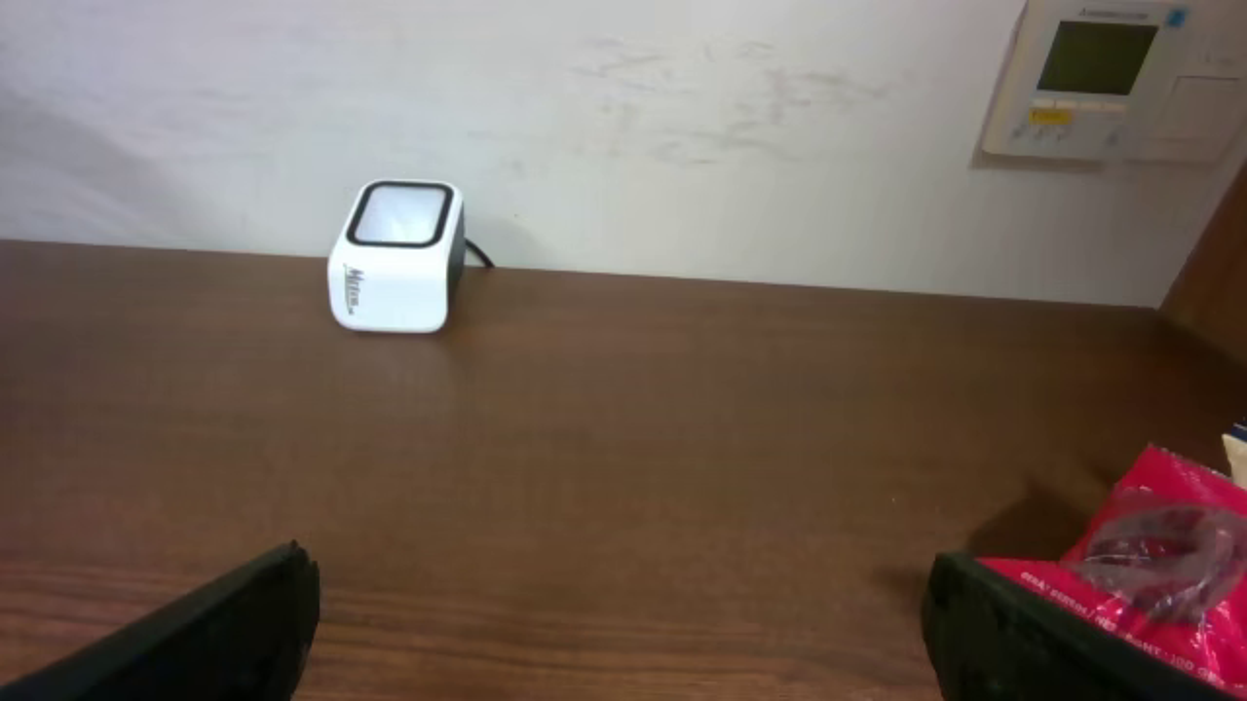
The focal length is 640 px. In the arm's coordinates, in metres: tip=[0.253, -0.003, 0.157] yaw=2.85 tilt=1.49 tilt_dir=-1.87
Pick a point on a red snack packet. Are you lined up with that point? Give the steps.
Red snack packet: at (1144, 577)
Where the gripper would land if lowered straight down: below the picture
Offset right in the picture ≈ 0.203 m
Offset up in the picture ≈ 0.099 m
Picture right, in the arm's axes = (cos(yaw), sin(yaw)) = (cos(2.85), sin(2.85)) = (-0.958, 0.287)
Picture up, in the arm's axes = (-sin(yaw), cos(yaw)) = (-0.287, -0.958)
Move = offset right × picture right + offset up × picture up = 0.203 × (-0.958, 0.287) + 0.099 × (-0.287, -0.958) = (-0.223, -0.037) m
Target = tip + move = (0.253, -0.003) + (-0.223, -0.037) = (0.030, -0.040) m
Length of the move = √((-0.223)² + (-0.037)²) = 0.226 m
Lined up (within 0.02 m)? 0.226 ≥ 0.02, so no
